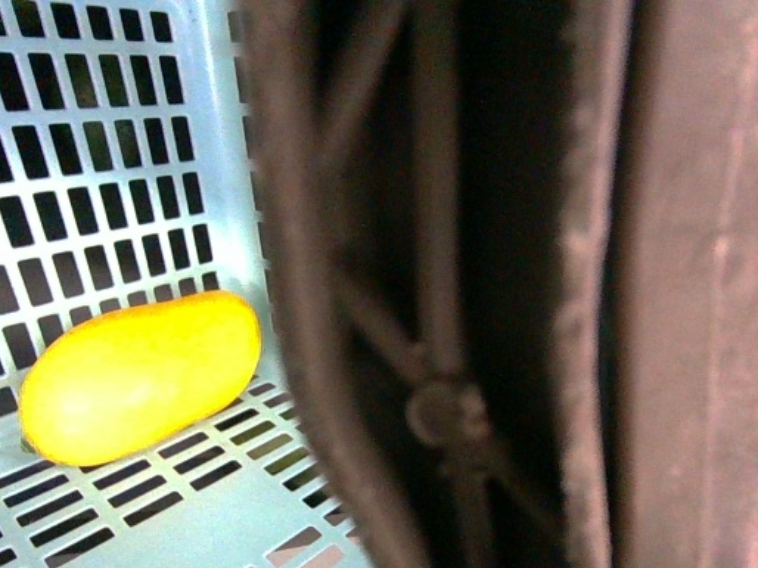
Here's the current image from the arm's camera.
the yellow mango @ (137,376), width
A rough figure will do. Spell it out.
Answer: Sixty-four millimetres.
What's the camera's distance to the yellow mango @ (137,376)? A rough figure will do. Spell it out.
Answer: Two hundred fifty-eight millimetres.
